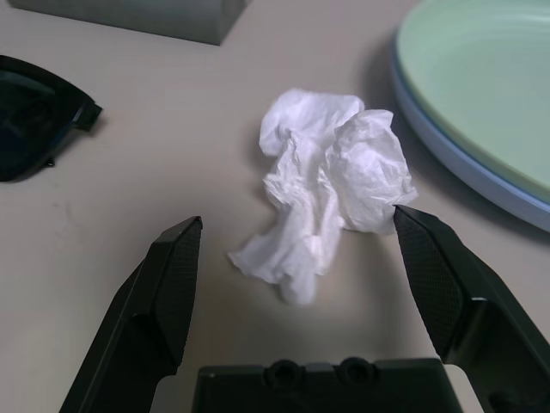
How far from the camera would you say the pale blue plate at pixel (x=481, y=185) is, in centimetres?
That's 13.9 centimetres.
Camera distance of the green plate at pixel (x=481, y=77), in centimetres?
Roughly 20.4 centimetres from the viewpoint.
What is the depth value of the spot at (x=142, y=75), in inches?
About 7.9 inches from the camera.
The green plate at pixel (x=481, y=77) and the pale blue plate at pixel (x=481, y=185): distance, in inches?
4.1 inches or so.
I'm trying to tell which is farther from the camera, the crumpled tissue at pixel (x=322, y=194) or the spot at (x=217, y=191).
The spot at (x=217, y=191), it's more distant.
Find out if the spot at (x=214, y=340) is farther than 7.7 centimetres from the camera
yes
